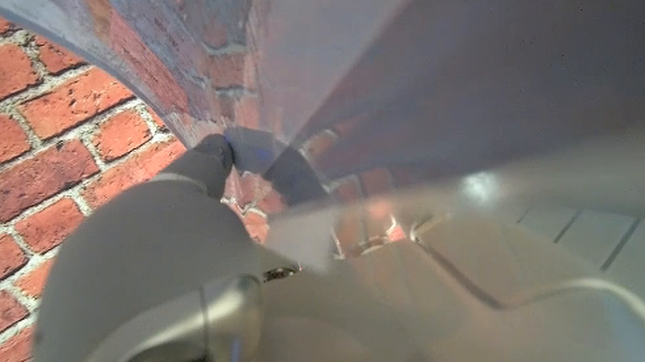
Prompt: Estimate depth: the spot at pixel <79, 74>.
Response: Depth: 40.9 centimetres.

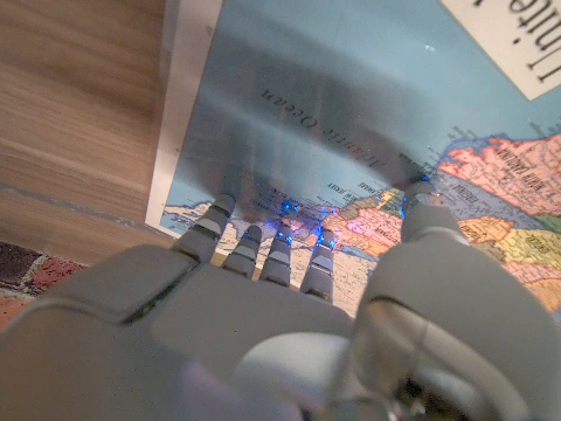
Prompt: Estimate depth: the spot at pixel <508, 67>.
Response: Depth: 8.1 centimetres.

